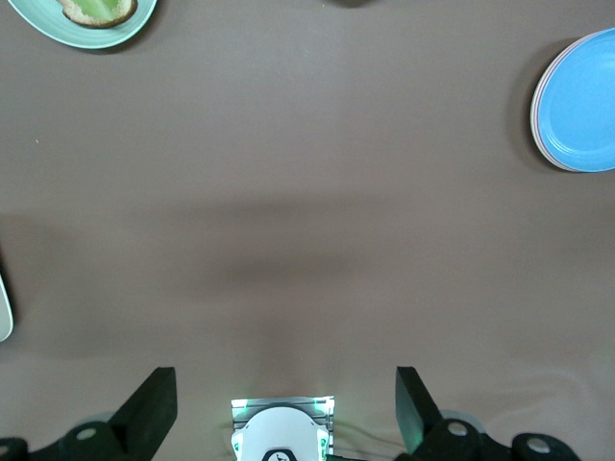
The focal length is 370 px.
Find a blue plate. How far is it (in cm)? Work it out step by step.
Position in the image: (573, 119)
Edges: (573, 48), (573, 169)
Apparent size = 169 - 48 = 121 px
Physical size ≈ 17.5 cm
Depth = focal length * physical size / apparent size = 370 * 17.5 / 121 = 53.5 cm
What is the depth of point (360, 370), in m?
0.691
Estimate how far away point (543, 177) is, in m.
0.598
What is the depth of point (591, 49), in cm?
53.0
